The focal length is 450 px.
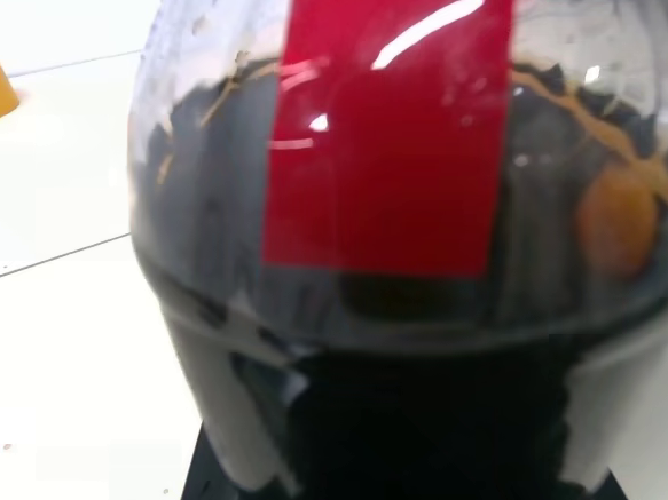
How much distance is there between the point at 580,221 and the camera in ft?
0.402

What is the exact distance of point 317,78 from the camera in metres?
0.125

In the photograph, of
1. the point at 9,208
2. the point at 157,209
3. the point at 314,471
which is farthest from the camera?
the point at 9,208

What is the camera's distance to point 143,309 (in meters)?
0.210

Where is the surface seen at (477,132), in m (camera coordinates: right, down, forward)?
(0.039, -0.032, 0.123)

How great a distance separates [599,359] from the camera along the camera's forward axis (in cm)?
10.9

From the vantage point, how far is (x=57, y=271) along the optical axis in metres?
0.236

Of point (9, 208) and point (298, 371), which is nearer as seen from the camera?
point (298, 371)

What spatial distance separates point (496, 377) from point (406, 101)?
0.074 metres

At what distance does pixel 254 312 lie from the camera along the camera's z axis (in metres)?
0.112

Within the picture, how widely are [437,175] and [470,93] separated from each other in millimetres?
29

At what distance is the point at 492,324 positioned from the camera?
0.360 ft

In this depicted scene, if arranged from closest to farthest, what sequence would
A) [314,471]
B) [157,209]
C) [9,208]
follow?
[314,471] → [157,209] → [9,208]

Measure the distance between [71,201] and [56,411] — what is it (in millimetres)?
164

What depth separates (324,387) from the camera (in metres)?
0.101

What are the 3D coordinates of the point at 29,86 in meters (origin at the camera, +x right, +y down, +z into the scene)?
(-0.340, -0.183, 0.492)

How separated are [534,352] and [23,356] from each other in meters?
0.203

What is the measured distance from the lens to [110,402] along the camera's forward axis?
0.566 feet

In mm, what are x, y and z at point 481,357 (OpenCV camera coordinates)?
(34, 25, 104)

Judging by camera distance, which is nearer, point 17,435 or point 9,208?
point 17,435

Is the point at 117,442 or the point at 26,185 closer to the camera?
the point at 117,442

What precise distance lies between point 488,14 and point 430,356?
105mm

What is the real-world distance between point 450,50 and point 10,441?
201 mm
